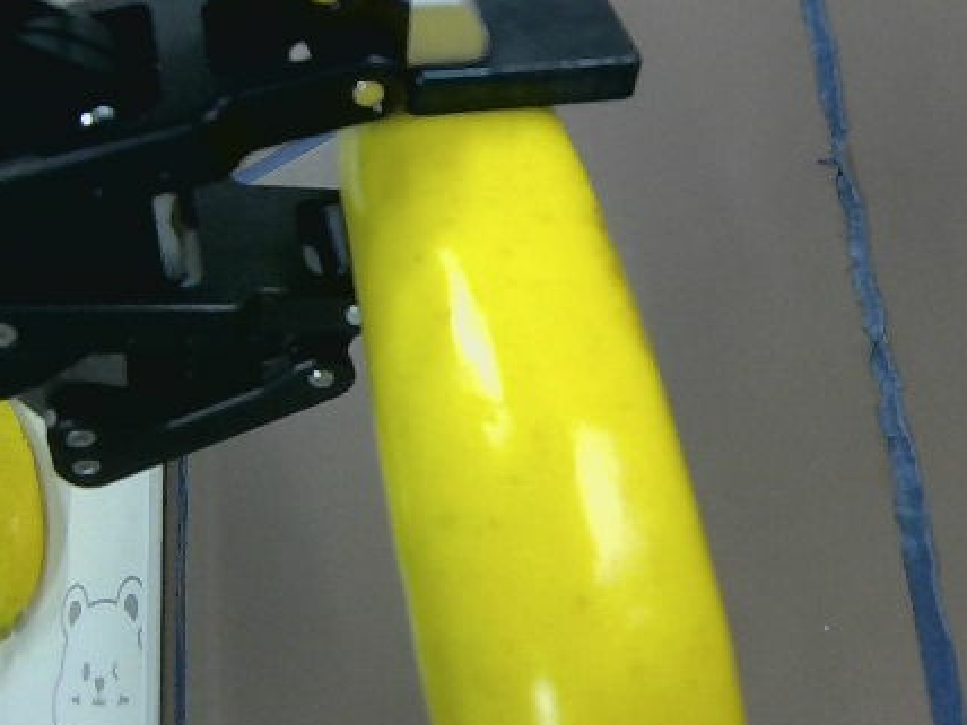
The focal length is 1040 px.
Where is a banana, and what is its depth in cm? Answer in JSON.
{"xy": [572, 638], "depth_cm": 11.6}
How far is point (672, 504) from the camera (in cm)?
12.6
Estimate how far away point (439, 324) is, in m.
0.135
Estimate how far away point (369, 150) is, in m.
0.154
